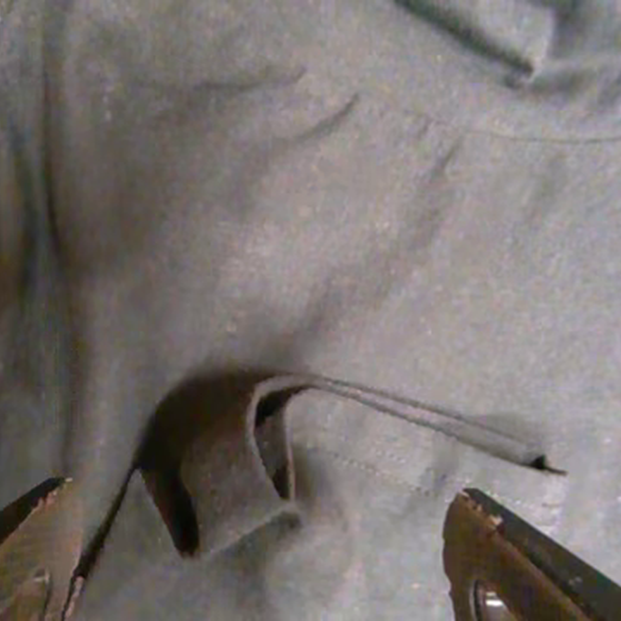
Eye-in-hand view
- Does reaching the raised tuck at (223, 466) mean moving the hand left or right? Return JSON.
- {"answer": "left"}
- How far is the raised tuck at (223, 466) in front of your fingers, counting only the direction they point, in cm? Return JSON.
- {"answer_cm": 4.8}
